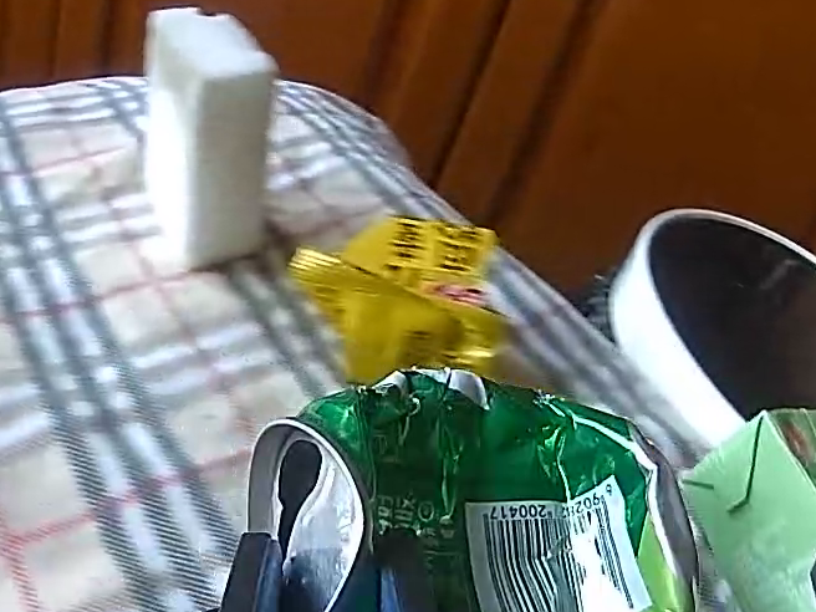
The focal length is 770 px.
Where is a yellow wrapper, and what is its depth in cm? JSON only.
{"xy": [406, 286], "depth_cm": 23.1}
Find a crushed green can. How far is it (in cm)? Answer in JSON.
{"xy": [516, 536], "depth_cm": 13.0}
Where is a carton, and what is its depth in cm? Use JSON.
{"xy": [804, 574], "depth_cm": 14.4}
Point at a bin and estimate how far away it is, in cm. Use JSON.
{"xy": [790, 361], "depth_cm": 39.9}
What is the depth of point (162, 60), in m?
0.232
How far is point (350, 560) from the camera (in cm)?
11.0
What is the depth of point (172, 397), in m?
0.227
